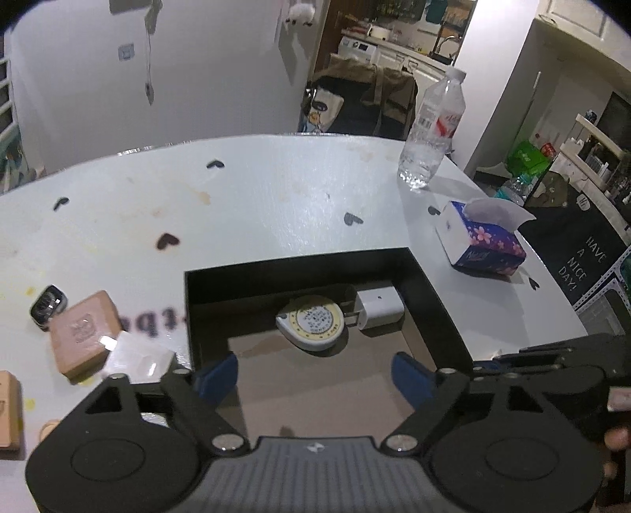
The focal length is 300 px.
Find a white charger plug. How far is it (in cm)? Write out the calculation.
Pixel: (379, 308)
Edge pixels: (354, 312), (403, 303)
Size in the image = sqrt((403 - 354)^2 + (312 - 303)^2) = 50 px
Real size: about 4.9 cm
Distance from the camera = focal length * real size / size in the image = 300 * 4.9 / 50 = 29.4 cm
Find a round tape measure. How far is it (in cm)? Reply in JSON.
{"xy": [314, 322], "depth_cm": 25.7}
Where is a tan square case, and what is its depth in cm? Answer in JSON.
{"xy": [85, 336], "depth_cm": 20.3}
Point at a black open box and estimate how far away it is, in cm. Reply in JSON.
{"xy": [300, 268], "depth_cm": 24.6}
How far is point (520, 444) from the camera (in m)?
0.050
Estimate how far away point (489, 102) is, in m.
1.200
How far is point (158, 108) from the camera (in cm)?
79.0
